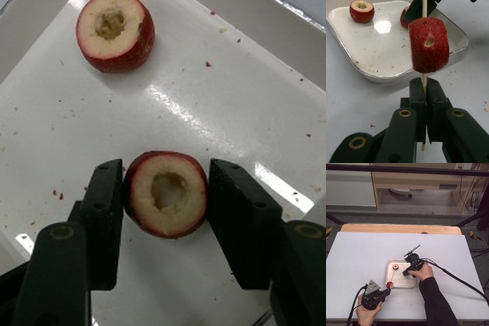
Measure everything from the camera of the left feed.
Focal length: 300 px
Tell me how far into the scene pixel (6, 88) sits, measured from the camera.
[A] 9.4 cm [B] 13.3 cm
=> [B]
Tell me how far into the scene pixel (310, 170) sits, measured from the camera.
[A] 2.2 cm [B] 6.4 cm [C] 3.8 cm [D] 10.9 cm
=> [D]
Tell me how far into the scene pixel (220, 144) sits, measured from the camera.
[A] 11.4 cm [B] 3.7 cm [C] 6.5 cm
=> [A]
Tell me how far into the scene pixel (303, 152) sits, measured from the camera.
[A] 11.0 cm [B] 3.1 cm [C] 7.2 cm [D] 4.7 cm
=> [A]
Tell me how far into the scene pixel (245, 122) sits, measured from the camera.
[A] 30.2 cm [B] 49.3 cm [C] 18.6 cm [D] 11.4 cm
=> [D]
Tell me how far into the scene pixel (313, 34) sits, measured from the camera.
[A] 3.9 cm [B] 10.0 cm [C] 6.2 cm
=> [B]
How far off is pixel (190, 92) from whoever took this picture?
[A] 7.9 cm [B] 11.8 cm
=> [B]
